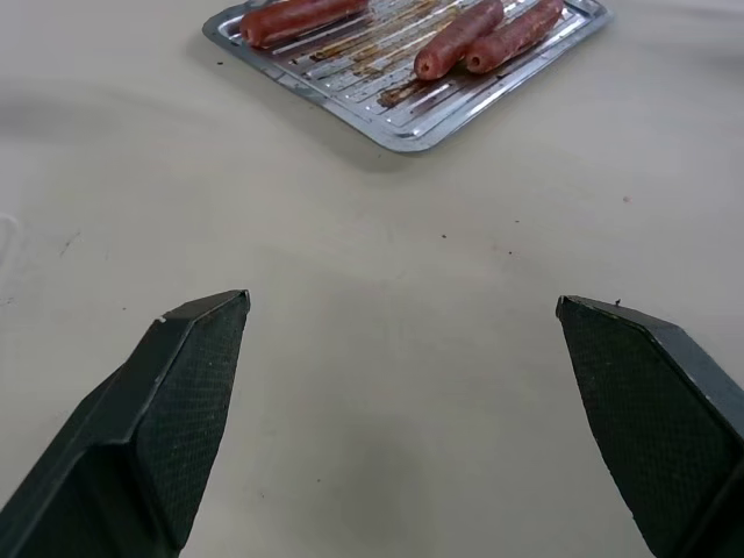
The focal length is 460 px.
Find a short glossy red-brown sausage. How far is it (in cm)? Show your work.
Position in the image: (528, 29)
Opposite edges: (508, 24), (525, 51)
Apparent size = √((525 - 508)² + (51 - 24)²) = 32 px
Physical size ≈ 1.6 cm
Depth = focal length · physical size / apparent size = 460 · 1.6 / 32 = 23.0 cm
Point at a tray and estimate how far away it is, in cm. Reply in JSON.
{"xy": [350, 66], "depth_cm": 23.5}
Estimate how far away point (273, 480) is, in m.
0.11
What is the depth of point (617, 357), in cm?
7.9
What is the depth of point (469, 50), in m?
0.23
